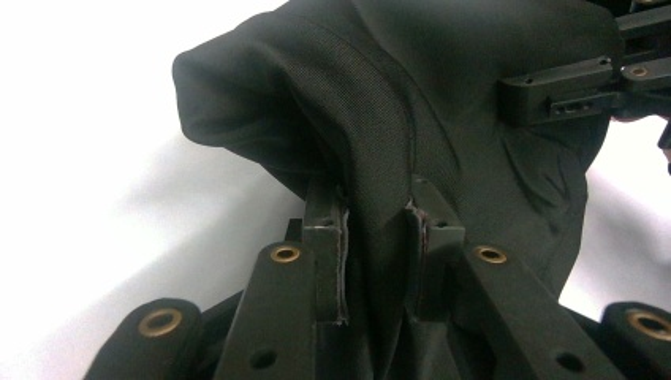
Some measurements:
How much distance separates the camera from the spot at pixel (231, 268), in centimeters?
Roughly 15.0 cm.
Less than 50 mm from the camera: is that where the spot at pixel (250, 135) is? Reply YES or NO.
NO.
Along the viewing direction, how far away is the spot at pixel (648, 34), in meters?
Roughly 0.149 m.
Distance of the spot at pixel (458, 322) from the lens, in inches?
Roughly 2.9 in.
